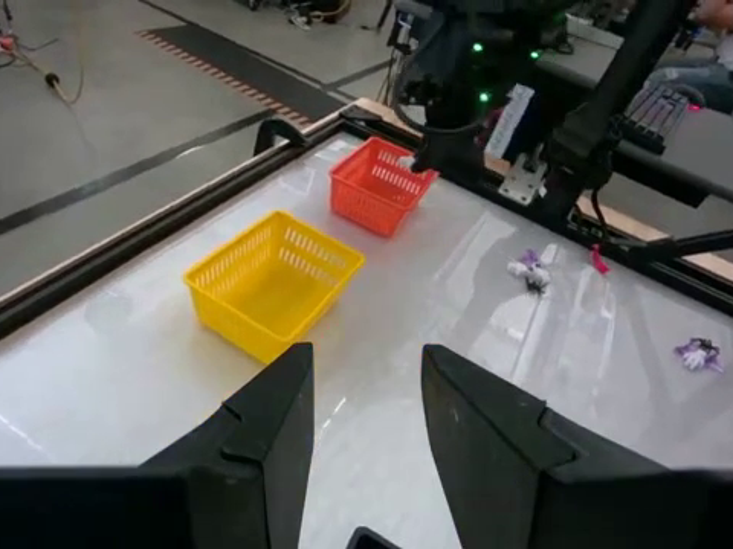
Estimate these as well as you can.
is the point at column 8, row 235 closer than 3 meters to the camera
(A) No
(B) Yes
(B)
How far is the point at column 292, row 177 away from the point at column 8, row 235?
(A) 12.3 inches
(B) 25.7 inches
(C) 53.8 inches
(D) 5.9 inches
(C)
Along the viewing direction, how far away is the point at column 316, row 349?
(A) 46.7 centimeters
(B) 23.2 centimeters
(A)
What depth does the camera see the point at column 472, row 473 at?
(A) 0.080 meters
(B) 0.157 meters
(A)
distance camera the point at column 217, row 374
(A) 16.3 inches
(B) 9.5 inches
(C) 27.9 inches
(A)
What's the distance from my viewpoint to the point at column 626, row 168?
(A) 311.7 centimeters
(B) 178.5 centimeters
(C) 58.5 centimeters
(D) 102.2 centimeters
(D)
